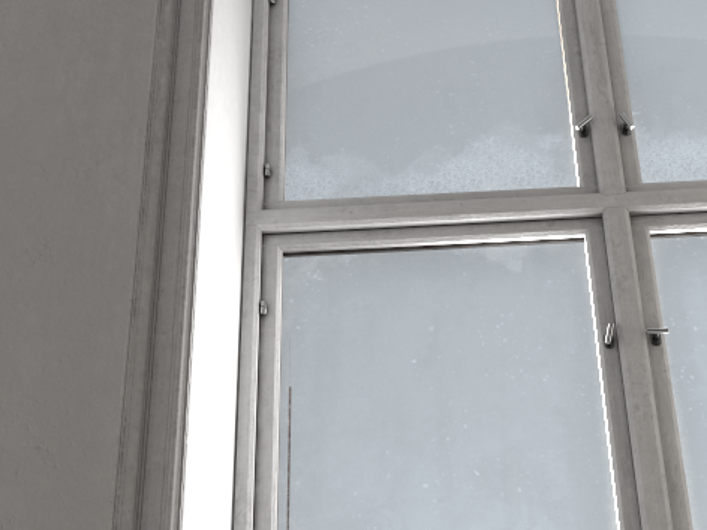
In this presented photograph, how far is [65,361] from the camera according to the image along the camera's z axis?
2.52 metres

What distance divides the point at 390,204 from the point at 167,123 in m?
0.65

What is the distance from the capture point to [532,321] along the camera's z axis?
3.07 metres

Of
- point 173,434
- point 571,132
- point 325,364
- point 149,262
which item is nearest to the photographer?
point 173,434

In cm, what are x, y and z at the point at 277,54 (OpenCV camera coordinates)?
(-19, -55, 355)

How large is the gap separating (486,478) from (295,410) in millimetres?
458

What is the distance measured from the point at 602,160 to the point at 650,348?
52 centimetres

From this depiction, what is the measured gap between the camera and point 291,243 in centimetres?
322

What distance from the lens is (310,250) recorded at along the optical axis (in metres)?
3.23

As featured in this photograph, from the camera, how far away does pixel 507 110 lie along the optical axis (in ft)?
11.2

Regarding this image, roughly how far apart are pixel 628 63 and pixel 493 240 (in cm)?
67

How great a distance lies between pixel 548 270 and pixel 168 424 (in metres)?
1.11

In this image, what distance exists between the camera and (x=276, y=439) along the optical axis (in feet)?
9.67

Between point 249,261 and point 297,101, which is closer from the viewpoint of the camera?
point 249,261

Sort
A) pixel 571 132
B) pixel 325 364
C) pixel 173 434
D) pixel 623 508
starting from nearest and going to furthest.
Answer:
pixel 173 434
pixel 623 508
pixel 325 364
pixel 571 132

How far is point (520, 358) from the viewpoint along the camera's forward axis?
302cm

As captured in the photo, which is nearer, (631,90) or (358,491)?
(358,491)

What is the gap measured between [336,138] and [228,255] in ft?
1.87

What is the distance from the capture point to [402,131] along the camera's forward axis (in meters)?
3.40

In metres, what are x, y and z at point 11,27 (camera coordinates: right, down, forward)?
(-0.73, -0.51, 3.00)

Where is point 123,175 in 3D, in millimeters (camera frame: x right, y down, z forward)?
(-458, -178, 2749)

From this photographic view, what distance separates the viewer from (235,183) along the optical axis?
3.15 m
